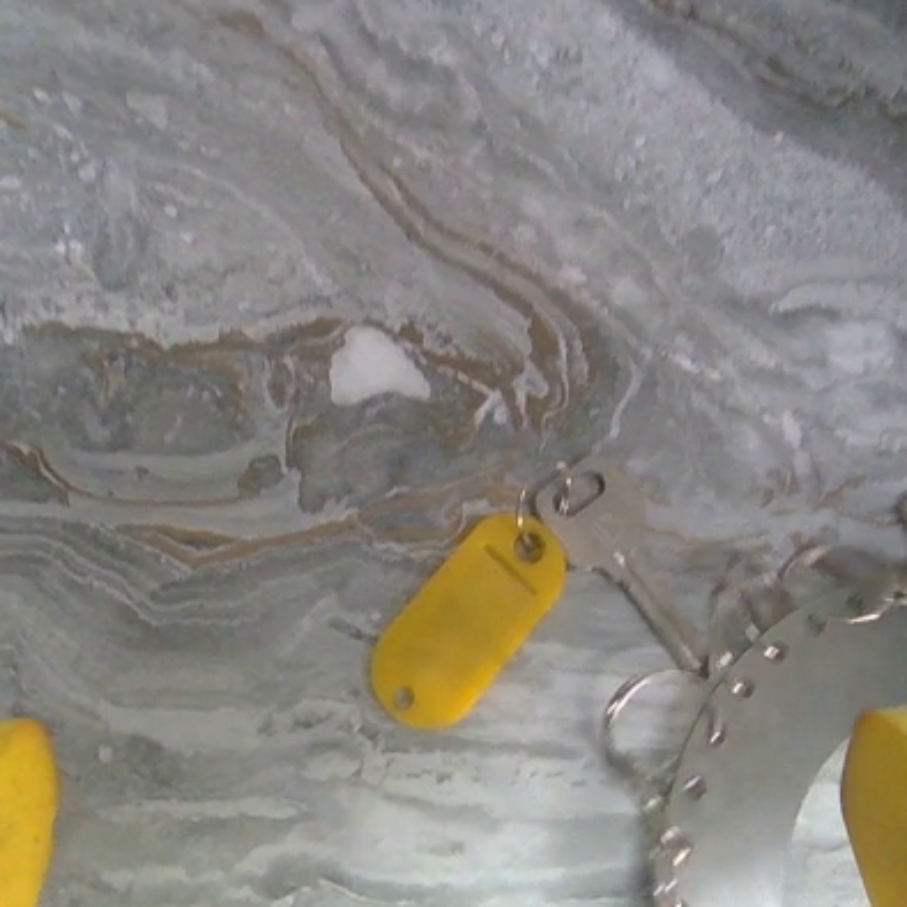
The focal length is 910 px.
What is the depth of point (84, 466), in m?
0.17
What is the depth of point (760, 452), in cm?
21.5
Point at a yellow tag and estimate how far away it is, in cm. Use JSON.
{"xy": [468, 615], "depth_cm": 17.8}
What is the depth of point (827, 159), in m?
0.26
